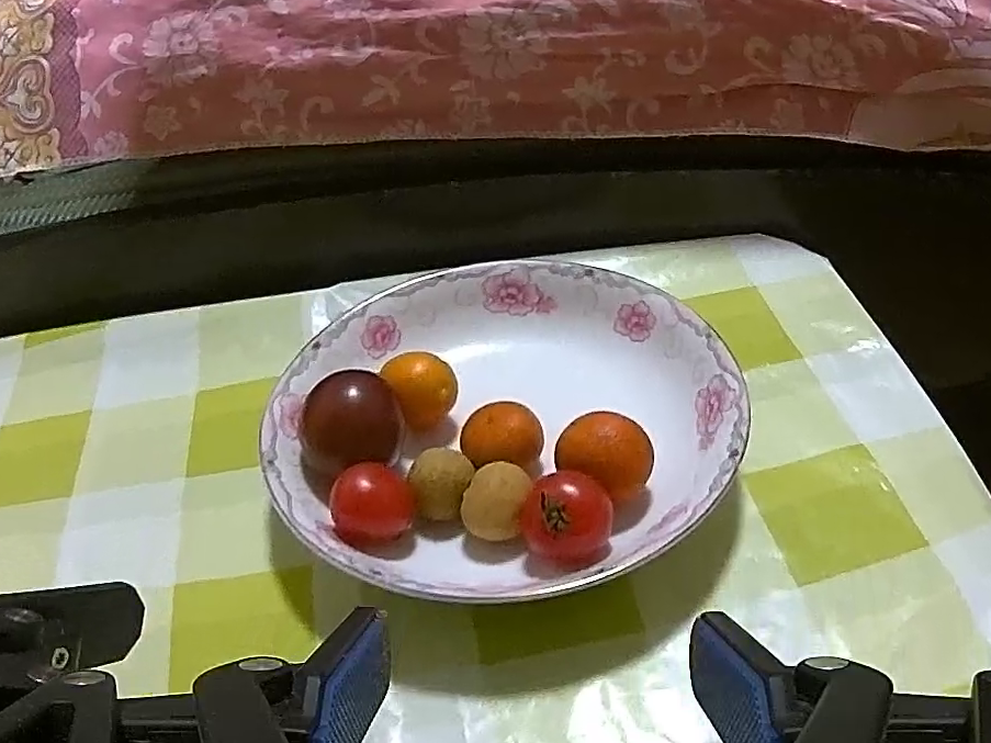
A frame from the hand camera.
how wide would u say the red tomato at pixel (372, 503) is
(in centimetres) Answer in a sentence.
The red tomato at pixel (372, 503) is approximately 2.9 centimetres in width.
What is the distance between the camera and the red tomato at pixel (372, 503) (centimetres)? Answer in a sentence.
The depth of the red tomato at pixel (372, 503) is 26.7 centimetres.
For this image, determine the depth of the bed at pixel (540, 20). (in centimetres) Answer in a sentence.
The bed at pixel (540, 20) sits 35.4 centimetres from the camera.
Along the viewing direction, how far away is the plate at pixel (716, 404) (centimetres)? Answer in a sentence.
The camera sees the plate at pixel (716, 404) at a depth of 30.2 centimetres.
